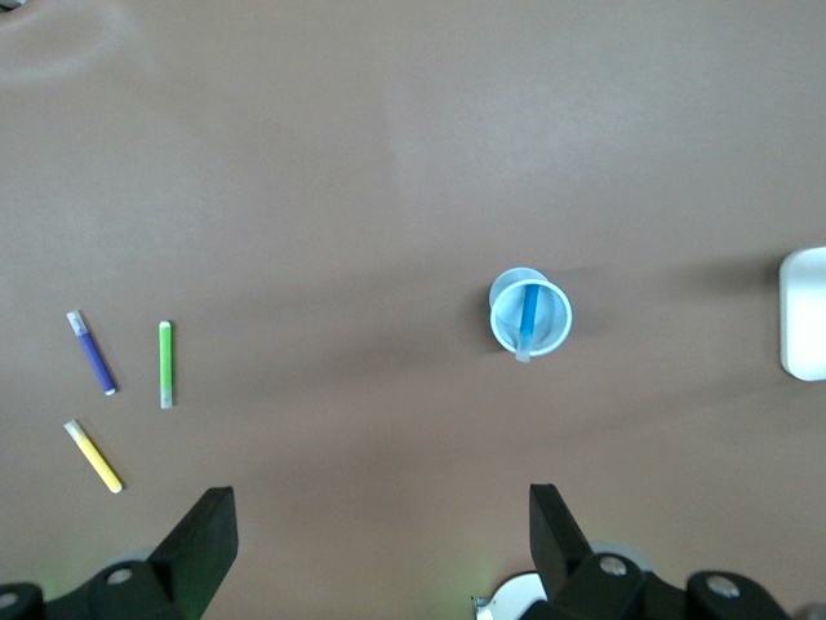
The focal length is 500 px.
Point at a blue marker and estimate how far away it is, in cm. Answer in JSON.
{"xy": [75, 319], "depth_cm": 72.5}
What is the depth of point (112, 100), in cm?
65.5
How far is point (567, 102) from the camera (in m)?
0.598
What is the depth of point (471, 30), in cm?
59.1
